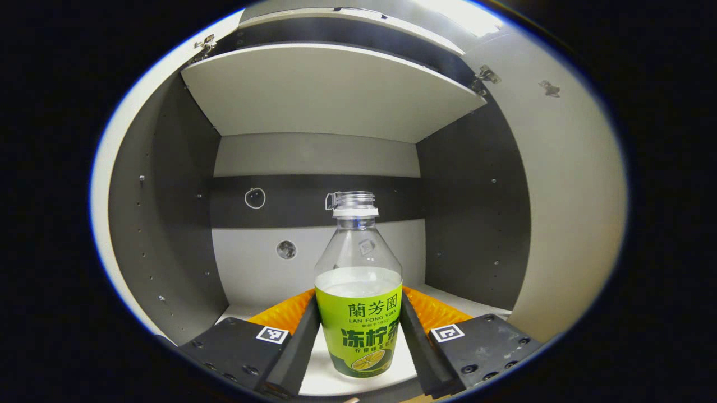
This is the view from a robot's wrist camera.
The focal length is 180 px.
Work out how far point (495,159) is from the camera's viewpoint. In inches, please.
I'd estimate 9.3 inches.

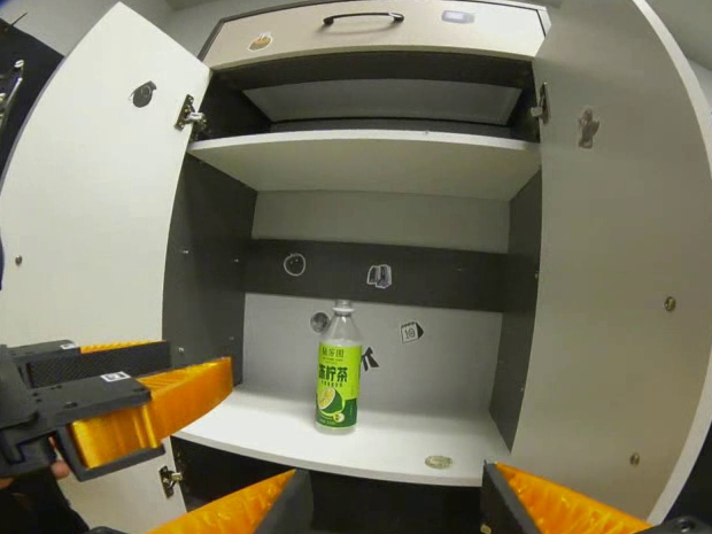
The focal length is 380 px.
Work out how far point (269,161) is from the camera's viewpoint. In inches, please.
I'd estimate 21.4 inches.

